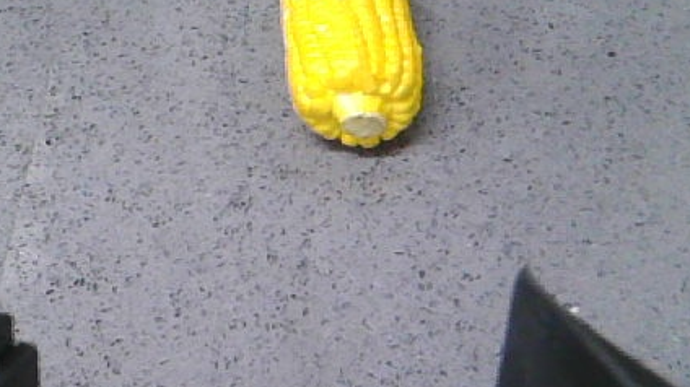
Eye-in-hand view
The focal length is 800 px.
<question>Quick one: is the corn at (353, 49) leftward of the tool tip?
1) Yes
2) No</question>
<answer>2</answer>
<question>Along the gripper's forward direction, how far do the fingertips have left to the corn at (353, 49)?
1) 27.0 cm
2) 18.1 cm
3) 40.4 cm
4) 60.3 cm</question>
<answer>2</answer>
